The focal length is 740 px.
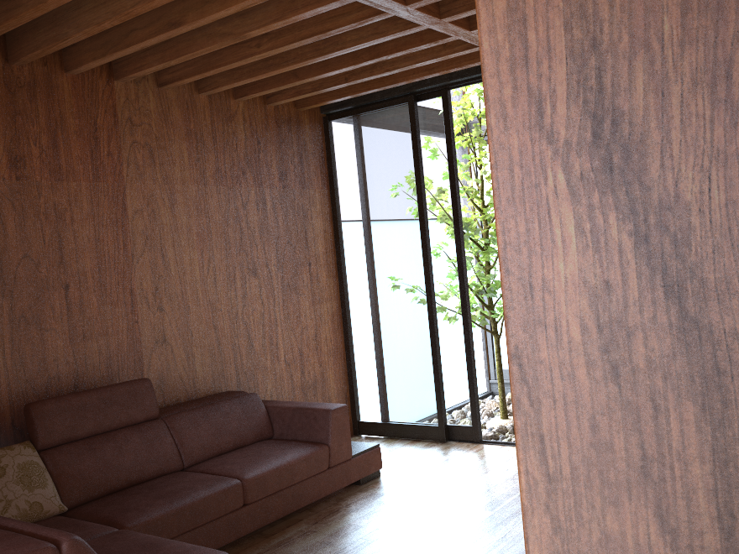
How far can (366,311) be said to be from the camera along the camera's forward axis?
517cm

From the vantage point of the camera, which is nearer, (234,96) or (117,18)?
(117,18)

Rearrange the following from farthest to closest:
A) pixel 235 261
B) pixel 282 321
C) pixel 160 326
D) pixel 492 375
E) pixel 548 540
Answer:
1. pixel 492 375
2. pixel 282 321
3. pixel 235 261
4. pixel 160 326
5. pixel 548 540

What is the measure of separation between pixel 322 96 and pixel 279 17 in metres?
1.69

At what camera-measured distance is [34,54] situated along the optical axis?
3.38 meters

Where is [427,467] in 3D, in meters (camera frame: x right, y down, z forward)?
(0.34, 1.11, 4.32)

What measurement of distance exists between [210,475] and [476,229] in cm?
291

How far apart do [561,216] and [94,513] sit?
3.20 meters

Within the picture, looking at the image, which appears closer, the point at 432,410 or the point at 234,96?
the point at 234,96

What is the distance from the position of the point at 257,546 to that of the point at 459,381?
1.89m

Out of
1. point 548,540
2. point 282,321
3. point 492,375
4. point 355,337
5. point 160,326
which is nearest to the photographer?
point 548,540

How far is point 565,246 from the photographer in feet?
0.93

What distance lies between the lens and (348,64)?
13.3 feet

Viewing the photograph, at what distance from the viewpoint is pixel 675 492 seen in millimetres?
267

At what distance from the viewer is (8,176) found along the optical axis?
3450 millimetres

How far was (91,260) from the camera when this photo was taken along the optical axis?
3755 mm

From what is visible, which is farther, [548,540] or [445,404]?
[445,404]

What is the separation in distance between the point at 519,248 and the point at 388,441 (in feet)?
16.0

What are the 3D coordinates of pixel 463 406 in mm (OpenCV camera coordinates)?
(609, 843, 4823)

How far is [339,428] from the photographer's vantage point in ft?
13.0

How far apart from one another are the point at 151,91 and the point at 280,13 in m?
1.21

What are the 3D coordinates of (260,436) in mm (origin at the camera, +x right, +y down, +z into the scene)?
(-590, 864, 4062)

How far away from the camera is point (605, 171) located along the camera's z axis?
27cm
